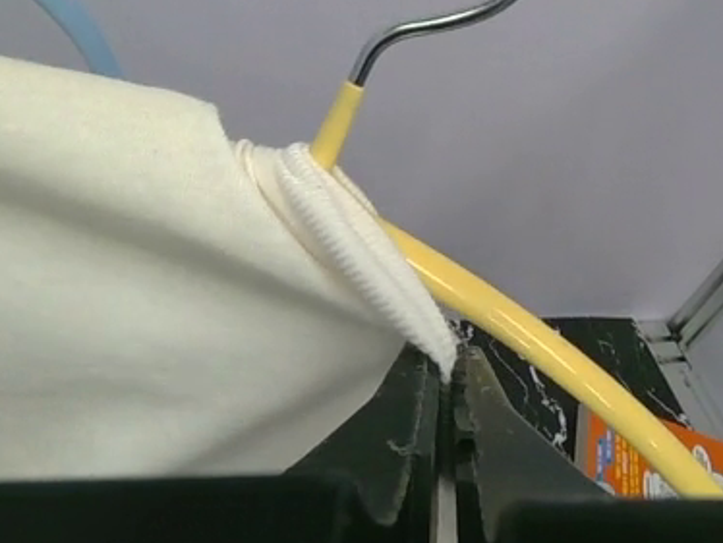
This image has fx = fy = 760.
What is the depth separation between the spot at pixel [263, 236] and the spot at pixel [710, 346], the farther of the two? (in mm)
approximately 690 mm
What is the depth separation between the spot at pixel [180, 215] and the spot at pixel [240, 58], the farther of the two? (in mm)
approximately 343 mm
Need depth of the spot at pixel [294, 198] from the camera. (in mm)
approximately 141 mm
